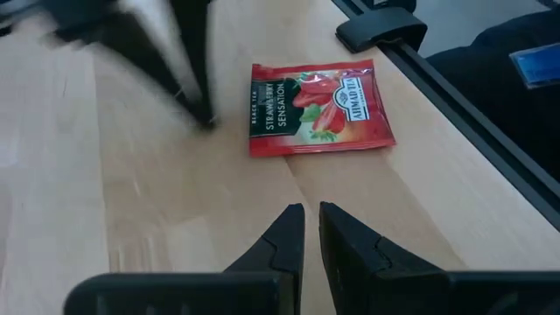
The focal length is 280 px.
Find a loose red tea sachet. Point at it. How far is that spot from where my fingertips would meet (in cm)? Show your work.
Where the fingertips would meet: at (308, 209), depth ≈ 11.0 cm
Loose red tea sachet: at (317, 107), depth ≈ 16.7 cm
Forward = object depth - fingertip depth = 16.7 - 11.0 = 5.7 cm
Right of the fingertips ≈ 1.0 cm
Down from the fingertips ≈ -5.0 cm
Distance = sqrt(forward^2 + right^2 + down^2) = sqrt(5.7^2 + 1.0^2 + (-5.0)^2) = 7.6 cm
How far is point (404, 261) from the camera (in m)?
0.062
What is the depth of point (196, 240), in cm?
13.2
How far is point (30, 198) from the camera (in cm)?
15.3
